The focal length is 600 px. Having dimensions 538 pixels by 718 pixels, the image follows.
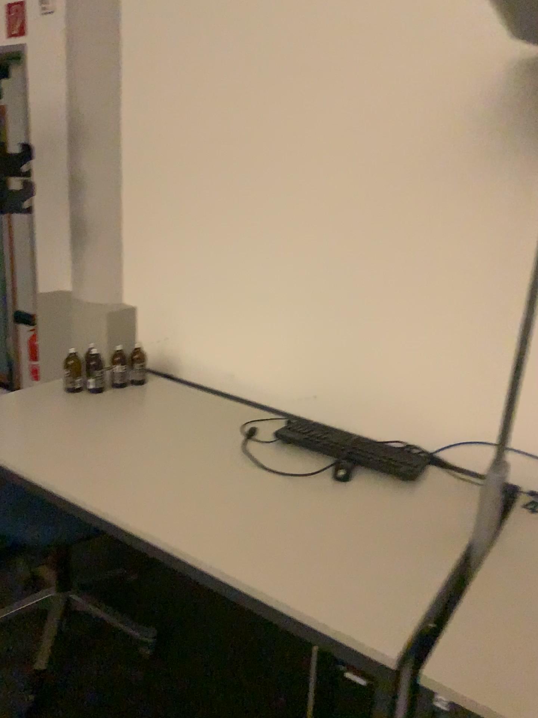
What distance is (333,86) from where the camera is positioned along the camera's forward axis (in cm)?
185

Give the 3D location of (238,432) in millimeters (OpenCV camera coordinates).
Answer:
(-97, 263, 1938)

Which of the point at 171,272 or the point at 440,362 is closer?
the point at 440,362

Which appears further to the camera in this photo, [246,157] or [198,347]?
[198,347]

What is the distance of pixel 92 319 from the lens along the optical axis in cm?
251

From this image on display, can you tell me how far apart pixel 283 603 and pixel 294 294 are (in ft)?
3.74

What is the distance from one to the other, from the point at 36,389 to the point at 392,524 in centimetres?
145

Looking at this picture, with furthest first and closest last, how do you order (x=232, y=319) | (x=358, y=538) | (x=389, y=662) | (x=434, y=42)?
1. (x=232, y=319)
2. (x=434, y=42)
3. (x=358, y=538)
4. (x=389, y=662)

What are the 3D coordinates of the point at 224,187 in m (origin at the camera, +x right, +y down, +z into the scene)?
(-0.16, -0.59, 2.16)

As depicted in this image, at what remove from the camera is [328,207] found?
6.38 ft

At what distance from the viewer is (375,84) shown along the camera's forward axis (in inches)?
70.0

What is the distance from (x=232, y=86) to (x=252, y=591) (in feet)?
5.37

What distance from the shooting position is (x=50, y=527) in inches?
68.9

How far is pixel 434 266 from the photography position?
1789 millimetres

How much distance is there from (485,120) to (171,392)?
54.8 inches

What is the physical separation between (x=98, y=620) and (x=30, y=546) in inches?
18.4

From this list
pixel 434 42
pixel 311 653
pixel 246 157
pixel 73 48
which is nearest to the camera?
pixel 311 653

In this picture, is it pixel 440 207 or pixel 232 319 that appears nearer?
pixel 440 207

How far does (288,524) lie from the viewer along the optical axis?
1.44m

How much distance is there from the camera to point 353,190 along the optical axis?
1.88 meters

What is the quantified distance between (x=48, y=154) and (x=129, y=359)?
1020 mm

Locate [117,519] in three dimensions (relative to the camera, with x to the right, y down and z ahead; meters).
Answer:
(-0.36, 0.40, 1.43)

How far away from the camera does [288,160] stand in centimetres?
199
